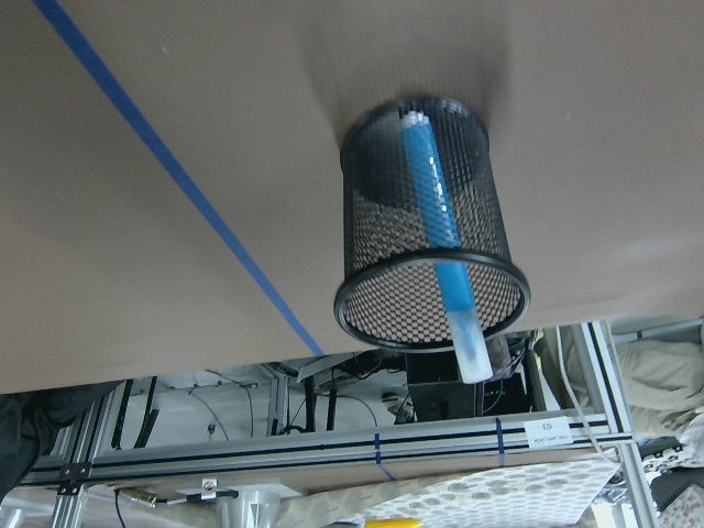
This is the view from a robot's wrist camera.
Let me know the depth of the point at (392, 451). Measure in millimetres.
That's 1040 mm.
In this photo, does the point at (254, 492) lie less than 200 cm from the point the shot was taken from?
yep
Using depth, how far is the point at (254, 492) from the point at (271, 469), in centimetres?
About 13.5 cm, straight-line.
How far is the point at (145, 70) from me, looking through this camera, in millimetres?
Around 238 mm.
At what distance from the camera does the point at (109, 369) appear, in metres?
Looks like 0.533 m.
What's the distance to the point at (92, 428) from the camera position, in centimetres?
It's about 124.3 cm away.
